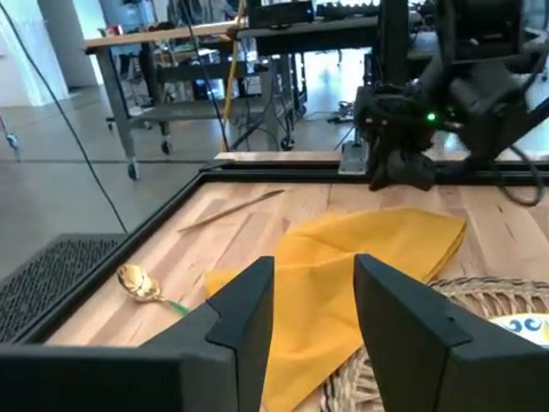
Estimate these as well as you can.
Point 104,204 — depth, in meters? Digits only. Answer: 2.579
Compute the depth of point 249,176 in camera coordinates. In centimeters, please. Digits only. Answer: 76.1
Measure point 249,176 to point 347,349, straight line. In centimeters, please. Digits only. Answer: 46.8
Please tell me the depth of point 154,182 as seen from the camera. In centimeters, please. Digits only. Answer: 283.0
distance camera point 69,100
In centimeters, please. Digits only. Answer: 555.9
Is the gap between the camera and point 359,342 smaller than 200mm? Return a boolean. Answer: false
